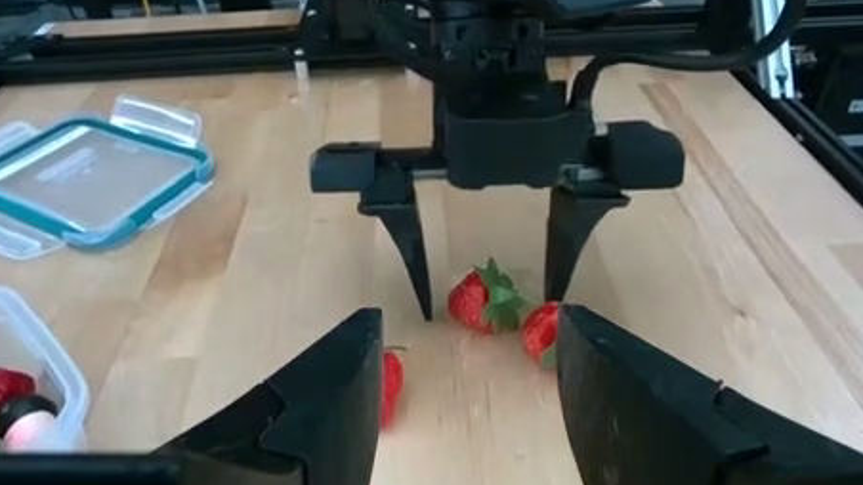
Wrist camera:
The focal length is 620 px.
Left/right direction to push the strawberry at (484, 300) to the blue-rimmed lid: left.
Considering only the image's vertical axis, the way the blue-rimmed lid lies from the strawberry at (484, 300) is up.
